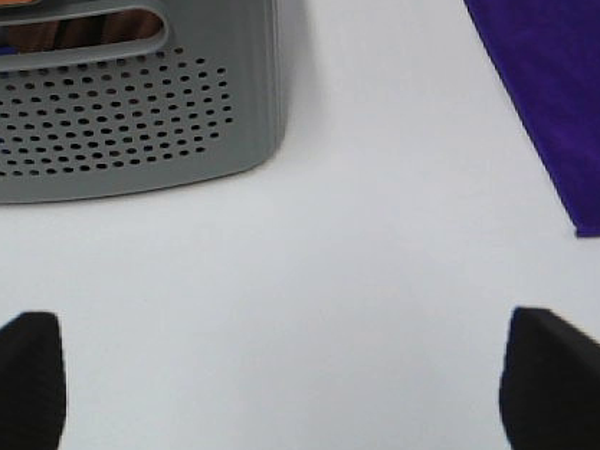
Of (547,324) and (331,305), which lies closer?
(547,324)

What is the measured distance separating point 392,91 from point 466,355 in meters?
0.213

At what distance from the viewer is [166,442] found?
1.219ft

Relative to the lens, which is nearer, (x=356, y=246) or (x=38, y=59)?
(x=38, y=59)

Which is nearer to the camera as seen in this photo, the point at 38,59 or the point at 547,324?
the point at 547,324

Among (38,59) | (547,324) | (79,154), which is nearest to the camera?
(547,324)

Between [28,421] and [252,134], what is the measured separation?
0.351 m

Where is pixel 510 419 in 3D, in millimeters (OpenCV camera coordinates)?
(35, 32, 121)

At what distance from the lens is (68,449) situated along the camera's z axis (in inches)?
14.62

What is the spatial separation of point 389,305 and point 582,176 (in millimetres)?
160

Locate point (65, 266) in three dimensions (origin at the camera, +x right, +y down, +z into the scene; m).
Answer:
(-0.145, 0.026, 0.439)

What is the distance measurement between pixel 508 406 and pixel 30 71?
32.3cm

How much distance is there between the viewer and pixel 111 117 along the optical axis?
403 mm

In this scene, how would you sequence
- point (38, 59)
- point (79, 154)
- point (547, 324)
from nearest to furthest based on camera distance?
1. point (547, 324)
2. point (38, 59)
3. point (79, 154)

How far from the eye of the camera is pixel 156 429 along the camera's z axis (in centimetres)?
37.6

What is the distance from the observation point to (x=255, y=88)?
416 mm

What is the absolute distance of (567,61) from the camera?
1.736 feet

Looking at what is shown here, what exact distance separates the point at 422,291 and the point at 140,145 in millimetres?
189

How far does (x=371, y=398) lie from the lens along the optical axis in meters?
0.381

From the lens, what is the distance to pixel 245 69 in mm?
398

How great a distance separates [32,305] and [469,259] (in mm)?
262

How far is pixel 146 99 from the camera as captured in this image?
15.62 inches

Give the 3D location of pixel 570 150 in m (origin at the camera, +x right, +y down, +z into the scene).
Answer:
(0.180, -0.050, 0.478)
